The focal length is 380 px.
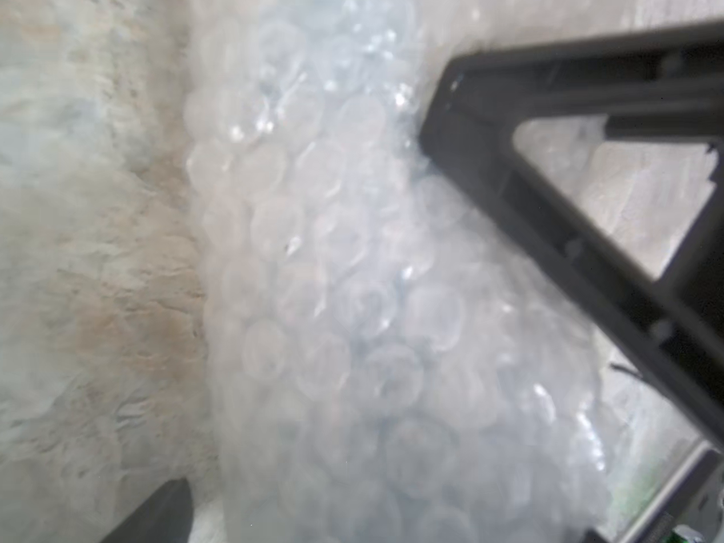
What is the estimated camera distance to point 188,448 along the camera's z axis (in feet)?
0.295

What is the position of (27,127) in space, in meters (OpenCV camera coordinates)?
(-0.061, -0.025, 0.069)

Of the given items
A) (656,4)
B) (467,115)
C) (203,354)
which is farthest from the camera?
(656,4)

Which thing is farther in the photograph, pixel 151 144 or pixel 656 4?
pixel 656 4

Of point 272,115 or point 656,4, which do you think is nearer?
point 272,115

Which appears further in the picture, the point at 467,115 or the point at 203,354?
the point at 203,354

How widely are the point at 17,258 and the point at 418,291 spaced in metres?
0.074

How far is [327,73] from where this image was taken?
0.072 meters

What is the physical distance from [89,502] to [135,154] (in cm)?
6.9

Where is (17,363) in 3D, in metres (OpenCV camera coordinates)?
(-0.066, 0.016, 0.073)

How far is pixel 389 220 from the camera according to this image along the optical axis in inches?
2.63

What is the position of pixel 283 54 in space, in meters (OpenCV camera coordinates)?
(-0.014, -0.037, 0.068)

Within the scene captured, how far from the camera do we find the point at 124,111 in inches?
2.96

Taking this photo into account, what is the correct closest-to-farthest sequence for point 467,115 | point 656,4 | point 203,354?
point 467,115 < point 203,354 < point 656,4

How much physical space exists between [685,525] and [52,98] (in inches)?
14.95

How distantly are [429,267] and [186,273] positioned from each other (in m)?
0.054

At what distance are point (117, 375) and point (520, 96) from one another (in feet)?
0.311

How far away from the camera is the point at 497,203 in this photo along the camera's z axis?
6.7 cm

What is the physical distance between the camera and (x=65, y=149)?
2.82 inches

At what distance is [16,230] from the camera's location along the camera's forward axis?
0.070m

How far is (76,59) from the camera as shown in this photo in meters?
0.070

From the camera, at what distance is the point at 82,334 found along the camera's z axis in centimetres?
7.7
